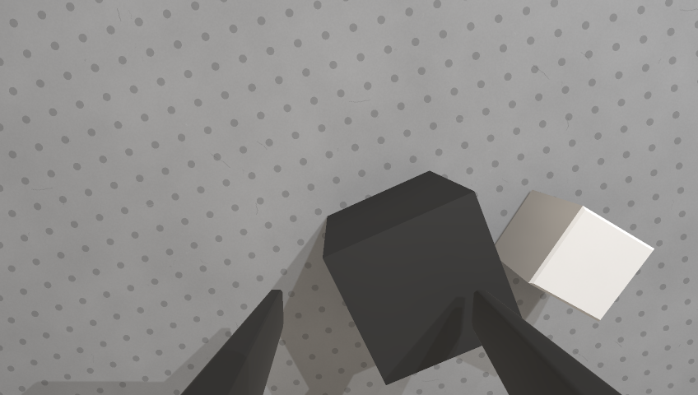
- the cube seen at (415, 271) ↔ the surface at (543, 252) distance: 6.5 cm.
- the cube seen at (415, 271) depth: 12.1 cm.
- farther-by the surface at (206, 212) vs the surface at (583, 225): 3.3 cm.
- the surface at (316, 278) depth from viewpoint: 18.1 cm.
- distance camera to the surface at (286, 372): 19.2 cm.
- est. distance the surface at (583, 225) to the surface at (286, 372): 16.8 cm.
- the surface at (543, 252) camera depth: 14.5 cm.
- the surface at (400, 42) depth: 15.9 cm.
